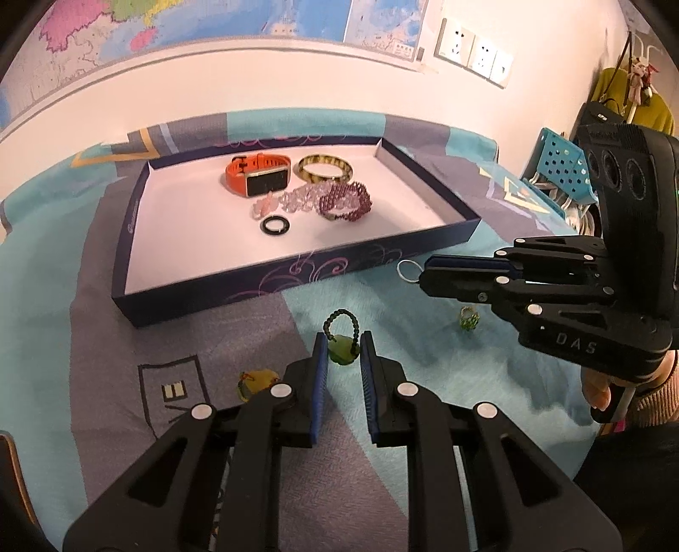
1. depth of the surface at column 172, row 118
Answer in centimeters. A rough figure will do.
25
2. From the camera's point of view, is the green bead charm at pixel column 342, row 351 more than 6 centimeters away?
yes
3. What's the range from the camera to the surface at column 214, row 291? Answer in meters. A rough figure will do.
0.14
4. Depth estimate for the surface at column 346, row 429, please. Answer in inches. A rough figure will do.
5
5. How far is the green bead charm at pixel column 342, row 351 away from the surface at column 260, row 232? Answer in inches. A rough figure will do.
5
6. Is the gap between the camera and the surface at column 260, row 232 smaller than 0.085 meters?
no
